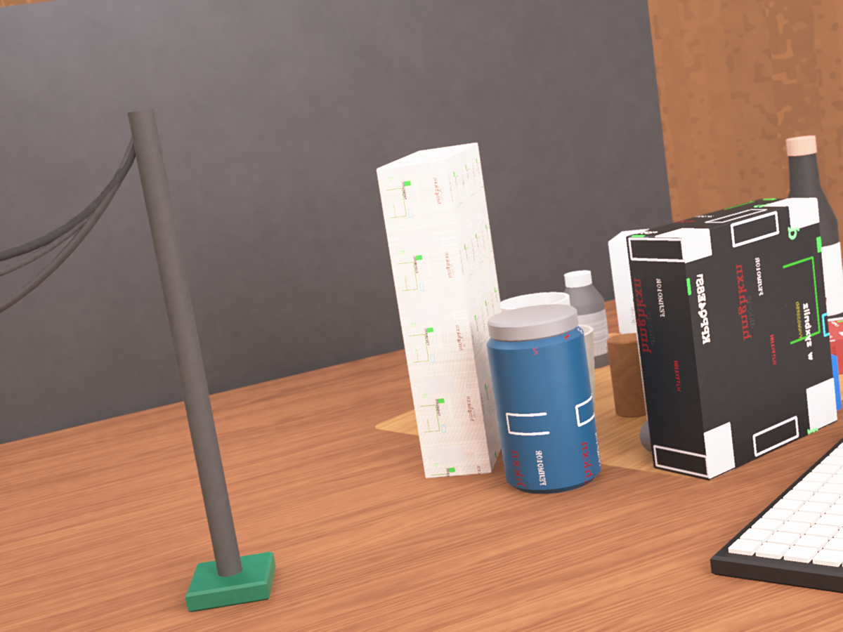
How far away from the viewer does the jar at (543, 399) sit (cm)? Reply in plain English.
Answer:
The camera is 97.9 centimeters from the jar at (543, 399).
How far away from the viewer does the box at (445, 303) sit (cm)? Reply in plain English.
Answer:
The camera is 105.0 centimeters from the box at (445, 303).
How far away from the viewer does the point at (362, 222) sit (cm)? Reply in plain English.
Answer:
The camera is 161.9 centimeters from the point at (362, 222).
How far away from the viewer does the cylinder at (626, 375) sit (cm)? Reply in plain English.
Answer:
The camera is 116.7 centimeters from the cylinder at (626, 375).
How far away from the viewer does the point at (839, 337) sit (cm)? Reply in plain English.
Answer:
The camera is 120.8 centimeters from the point at (839, 337).
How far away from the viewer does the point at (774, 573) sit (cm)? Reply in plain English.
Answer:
The camera is 77.1 centimeters from the point at (774, 573).
